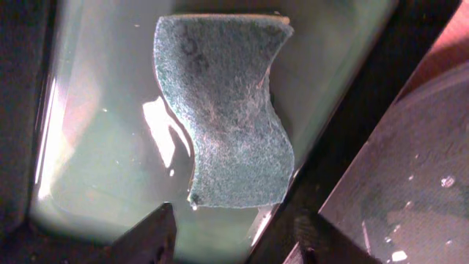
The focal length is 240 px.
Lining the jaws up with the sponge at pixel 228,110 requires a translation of 4 mm left and 25 mm up.
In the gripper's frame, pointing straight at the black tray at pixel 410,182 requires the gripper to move down.
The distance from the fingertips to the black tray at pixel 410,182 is 184 mm.
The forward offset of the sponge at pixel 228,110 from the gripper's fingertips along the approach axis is 53 mm.
